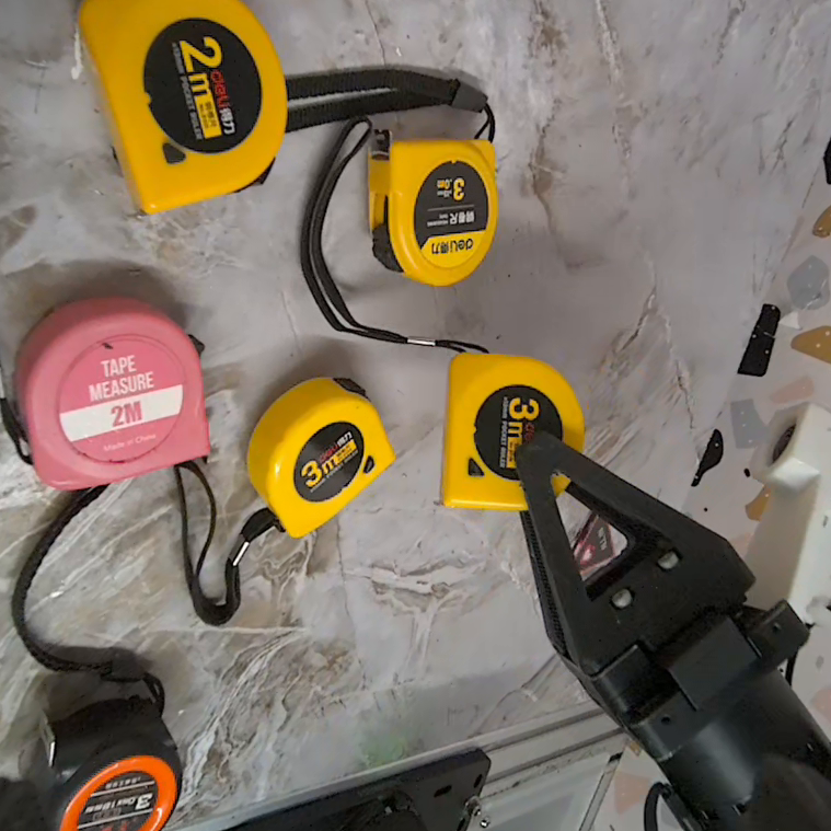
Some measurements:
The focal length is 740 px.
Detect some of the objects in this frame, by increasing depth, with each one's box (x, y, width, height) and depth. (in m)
1. pink tape measure: [16, 298, 194, 191]; 0.243 m
2. yellow tape measure: [369, 134, 129, 153]; 0.290 m
3. yellow tape measure: [247, 379, 148, 159]; 0.296 m

